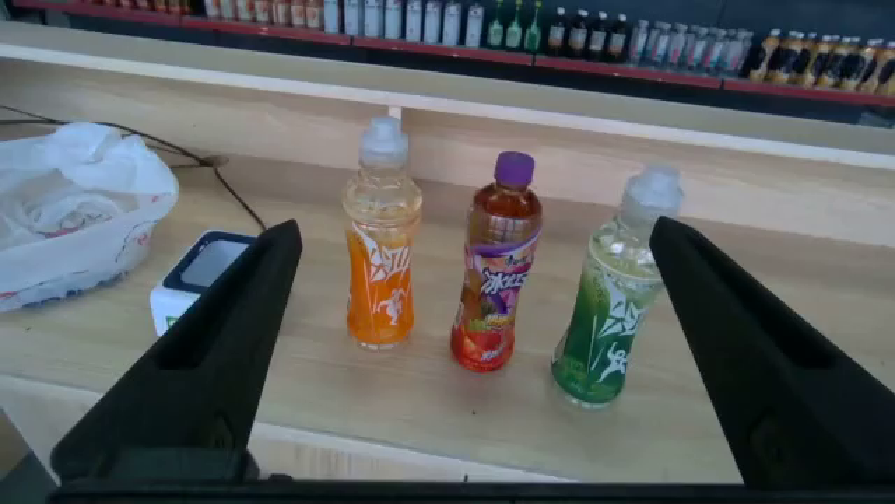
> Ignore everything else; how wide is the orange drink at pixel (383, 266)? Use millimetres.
53mm
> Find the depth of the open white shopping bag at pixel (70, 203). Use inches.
22.9in
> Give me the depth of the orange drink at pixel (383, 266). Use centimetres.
37.8cm
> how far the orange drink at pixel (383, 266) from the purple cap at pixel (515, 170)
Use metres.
0.152m
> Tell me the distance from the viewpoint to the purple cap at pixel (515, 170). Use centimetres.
27.5cm
